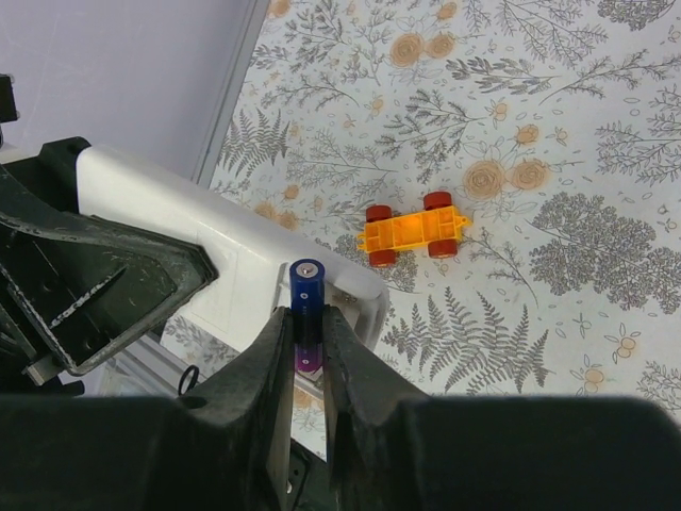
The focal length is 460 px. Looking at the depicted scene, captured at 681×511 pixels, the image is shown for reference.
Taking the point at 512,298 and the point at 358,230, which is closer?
the point at 512,298

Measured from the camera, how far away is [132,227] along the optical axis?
0.557 feet

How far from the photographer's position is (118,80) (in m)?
0.607

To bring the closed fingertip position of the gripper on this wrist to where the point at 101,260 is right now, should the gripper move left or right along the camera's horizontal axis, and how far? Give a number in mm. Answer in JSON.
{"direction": "left", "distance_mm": 82}

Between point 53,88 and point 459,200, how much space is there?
1.651 ft

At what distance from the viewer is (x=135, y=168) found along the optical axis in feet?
0.542

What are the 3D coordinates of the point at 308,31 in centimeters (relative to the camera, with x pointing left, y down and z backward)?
(4.3, -29.4, -60.4)

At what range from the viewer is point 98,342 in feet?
0.606

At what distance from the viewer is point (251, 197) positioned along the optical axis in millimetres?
612

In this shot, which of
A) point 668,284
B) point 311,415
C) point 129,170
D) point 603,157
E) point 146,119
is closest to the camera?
point 129,170

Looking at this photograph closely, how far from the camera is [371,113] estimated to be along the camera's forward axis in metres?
0.534

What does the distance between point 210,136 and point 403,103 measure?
329 millimetres

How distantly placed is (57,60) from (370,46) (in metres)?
0.381

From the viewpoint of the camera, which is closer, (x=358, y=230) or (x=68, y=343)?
(x=68, y=343)

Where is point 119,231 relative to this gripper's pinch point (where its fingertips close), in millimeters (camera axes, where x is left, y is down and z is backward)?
(72, -29, -18)

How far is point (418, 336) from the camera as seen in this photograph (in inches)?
18.41

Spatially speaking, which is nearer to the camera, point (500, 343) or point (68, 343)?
point (68, 343)

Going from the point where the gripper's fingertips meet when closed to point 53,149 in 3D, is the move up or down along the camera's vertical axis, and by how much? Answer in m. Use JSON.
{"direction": "up", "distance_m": 0.070}

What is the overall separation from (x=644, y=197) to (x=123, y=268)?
1.309ft

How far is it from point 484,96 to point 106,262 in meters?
0.412

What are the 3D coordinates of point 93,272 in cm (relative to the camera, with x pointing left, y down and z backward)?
(9.8, 0.7, -17.6)

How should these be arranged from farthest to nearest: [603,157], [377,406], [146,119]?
1. [146,119]
2. [603,157]
3. [377,406]

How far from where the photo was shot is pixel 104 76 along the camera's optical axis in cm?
59.0

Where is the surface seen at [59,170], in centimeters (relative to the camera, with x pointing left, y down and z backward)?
(13.4, -4.0, -21.0)

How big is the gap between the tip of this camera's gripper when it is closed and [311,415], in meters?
0.402

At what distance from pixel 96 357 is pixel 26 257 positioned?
0.168 feet

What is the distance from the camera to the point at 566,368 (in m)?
0.398
